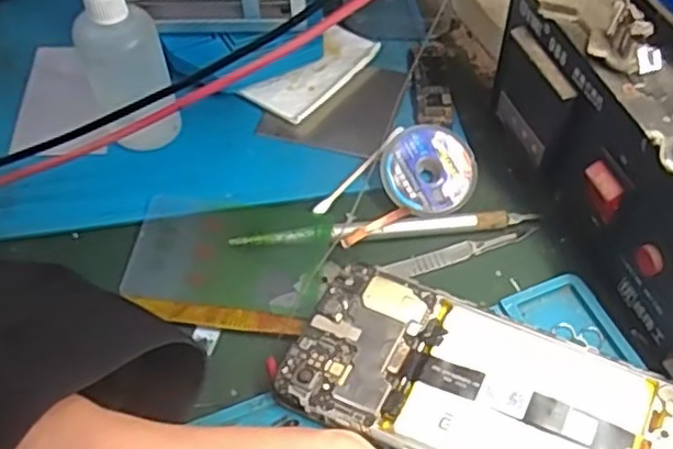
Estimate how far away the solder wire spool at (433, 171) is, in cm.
34.3
